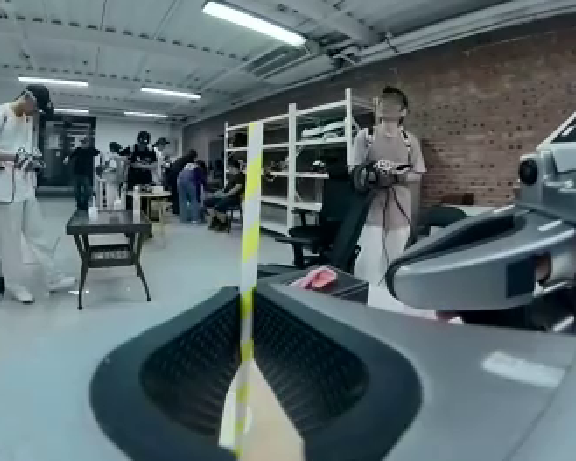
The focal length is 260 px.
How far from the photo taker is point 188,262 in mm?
2840

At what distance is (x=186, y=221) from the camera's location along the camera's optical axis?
4.567 metres

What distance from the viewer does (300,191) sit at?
398.6 centimetres

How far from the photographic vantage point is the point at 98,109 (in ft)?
12.588

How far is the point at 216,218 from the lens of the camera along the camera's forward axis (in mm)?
4248

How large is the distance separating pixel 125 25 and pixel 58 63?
199.4cm

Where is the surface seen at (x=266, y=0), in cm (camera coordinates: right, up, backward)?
(-12.8, 235.4, -208.9)

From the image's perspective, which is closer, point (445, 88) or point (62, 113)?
point (445, 88)

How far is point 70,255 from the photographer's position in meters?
2.382

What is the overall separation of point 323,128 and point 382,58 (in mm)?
1173

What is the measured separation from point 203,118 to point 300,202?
2.864 meters

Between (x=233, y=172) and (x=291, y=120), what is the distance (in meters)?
1.520

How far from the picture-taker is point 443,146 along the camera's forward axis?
2739 millimetres

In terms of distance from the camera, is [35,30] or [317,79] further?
[317,79]

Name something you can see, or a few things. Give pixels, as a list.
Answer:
- straw [245,207]

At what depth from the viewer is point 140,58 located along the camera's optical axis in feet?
10.379

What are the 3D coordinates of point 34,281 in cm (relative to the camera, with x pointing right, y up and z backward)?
(-210.5, -58.1, -170.0)

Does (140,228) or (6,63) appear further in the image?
(6,63)
